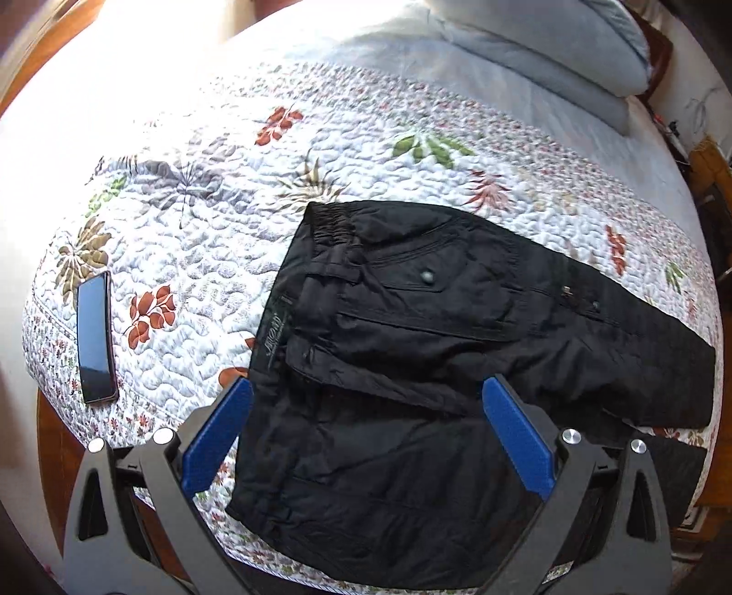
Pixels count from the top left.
camera distance: point [240, 401] less than point [462, 397]? Write 1 for yes and 0 for no.

1

From the camera, how far is point [179, 164]? Tell me briefly.

Point [179, 164] appears at a camera distance of 277 mm.

what depth is point [410, 453] at
Answer in a sentence.

From where the picture was taken, point [410, 453] is about 199 mm away.

depth from camera for point [528, 392]
Answer in a sentence.

From where the picture was taken, point [528, 392] is about 227 mm away.

Are the camera and point [600, 300] more than 590 mm apart? Write 1 for yes and 0 for no.

0

How far is point [302, 408] from where the picture was taken? Tell me briefly.

Point [302, 408] sits 208 mm from the camera.

